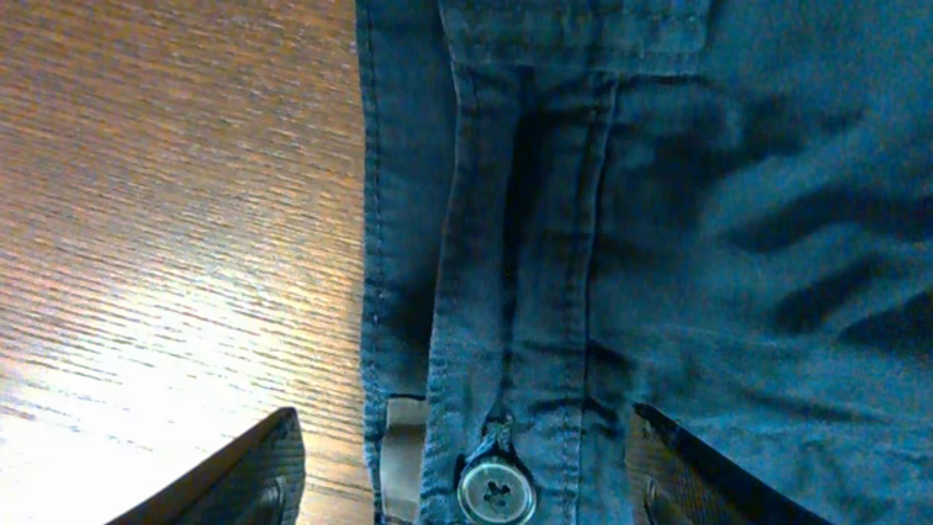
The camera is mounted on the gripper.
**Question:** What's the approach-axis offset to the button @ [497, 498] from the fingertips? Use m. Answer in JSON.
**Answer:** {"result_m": 0.008}

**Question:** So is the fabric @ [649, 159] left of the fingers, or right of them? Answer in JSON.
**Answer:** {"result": "right"}

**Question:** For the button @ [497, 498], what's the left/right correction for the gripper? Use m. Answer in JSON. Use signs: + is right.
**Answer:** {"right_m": 0.008}

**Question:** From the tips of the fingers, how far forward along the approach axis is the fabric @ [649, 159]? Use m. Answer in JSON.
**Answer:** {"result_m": 0.026}

